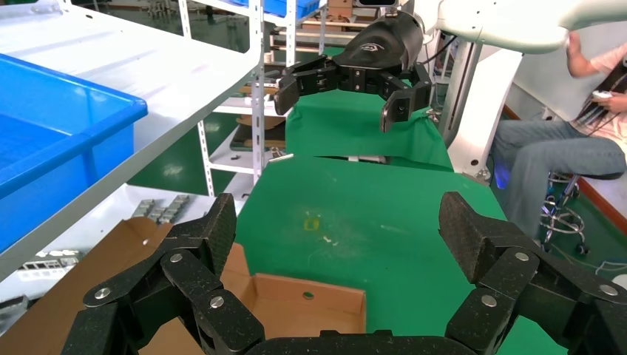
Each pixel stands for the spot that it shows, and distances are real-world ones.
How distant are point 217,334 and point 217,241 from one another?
5.6 centimetres

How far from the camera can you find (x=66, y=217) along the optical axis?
0.277 metres

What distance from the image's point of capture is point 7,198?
222mm

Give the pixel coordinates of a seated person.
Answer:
(561, 148)

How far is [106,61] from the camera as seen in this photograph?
0.584 m

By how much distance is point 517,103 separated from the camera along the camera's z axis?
3146 mm

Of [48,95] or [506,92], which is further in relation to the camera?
[506,92]

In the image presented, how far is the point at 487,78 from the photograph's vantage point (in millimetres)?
1670

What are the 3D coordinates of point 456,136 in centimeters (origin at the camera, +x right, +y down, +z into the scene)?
(83.1, -26.3, 187.3)

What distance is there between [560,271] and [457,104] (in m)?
1.916

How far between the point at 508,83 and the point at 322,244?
5.051ft

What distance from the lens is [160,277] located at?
10.5 centimetres

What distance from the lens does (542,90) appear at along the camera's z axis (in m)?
2.752

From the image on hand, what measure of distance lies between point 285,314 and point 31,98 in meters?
0.432

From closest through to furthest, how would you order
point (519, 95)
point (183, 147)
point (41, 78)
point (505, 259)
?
point (505, 259), point (41, 78), point (183, 147), point (519, 95)

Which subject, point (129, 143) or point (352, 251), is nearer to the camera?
point (129, 143)

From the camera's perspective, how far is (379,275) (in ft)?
1.882

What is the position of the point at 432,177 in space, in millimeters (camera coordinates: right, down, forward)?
(313, -11, 849)
